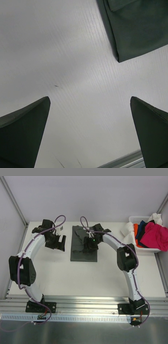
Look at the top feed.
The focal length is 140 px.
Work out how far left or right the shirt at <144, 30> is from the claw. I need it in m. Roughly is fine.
right by 0.10
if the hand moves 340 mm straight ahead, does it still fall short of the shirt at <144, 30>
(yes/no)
no
